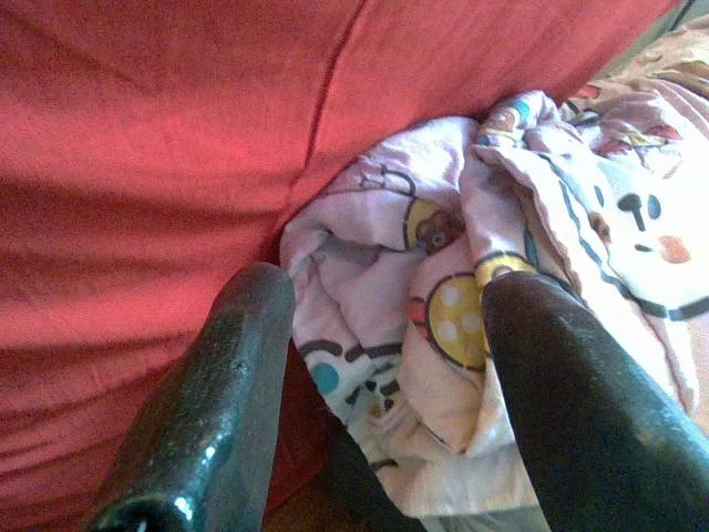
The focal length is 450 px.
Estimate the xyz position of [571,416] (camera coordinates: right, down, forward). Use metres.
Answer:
(0.033, 0.023, 0.066)

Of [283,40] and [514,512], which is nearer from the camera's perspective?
[283,40]

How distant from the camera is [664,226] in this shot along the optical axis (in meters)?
0.371

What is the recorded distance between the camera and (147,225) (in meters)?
0.202

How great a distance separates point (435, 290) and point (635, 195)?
0.196 m

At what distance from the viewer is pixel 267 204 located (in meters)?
0.281

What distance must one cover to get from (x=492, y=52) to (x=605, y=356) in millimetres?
343

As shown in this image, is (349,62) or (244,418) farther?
(349,62)

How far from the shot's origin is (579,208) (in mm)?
339

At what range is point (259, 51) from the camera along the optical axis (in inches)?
6.28

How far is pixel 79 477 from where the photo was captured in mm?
365

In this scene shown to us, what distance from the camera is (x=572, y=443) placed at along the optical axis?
0.065 m

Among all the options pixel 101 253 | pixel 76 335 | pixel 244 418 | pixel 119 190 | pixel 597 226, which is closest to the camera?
pixel 244 418

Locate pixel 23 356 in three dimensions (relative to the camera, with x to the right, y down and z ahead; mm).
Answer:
(-156, 44, 212)

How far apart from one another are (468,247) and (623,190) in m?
0.156

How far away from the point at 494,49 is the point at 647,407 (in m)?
0.348

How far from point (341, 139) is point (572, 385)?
0.244 metres

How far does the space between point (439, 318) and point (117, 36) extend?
25.7 centimetres

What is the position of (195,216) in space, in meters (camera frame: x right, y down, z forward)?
(-0.080, -0.024, 0.228)

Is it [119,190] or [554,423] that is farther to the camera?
[119,190]

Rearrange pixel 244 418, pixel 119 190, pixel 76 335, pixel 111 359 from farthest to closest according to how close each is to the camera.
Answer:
pixel 111 359, pixel 76 335, pixel 119 190, pixel 244 418

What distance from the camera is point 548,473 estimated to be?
0.072 m

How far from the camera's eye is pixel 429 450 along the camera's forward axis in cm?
32.8
